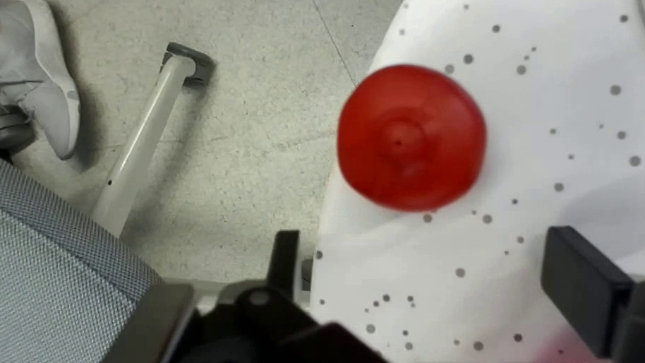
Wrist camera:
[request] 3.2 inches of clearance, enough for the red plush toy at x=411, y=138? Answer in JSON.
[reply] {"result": true}
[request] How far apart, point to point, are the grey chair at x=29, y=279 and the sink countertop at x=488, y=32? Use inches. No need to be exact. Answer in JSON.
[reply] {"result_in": 11}
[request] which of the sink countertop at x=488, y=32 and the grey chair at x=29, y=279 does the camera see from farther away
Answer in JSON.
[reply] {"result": "grey chair"}
